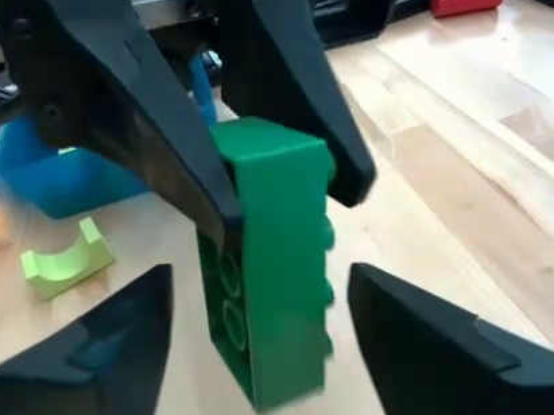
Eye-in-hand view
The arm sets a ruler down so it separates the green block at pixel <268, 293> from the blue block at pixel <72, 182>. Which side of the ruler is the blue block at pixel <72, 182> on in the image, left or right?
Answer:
left
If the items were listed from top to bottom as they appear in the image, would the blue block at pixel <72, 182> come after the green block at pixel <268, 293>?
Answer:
no
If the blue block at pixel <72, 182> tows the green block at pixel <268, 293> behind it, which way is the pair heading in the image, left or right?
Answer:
left
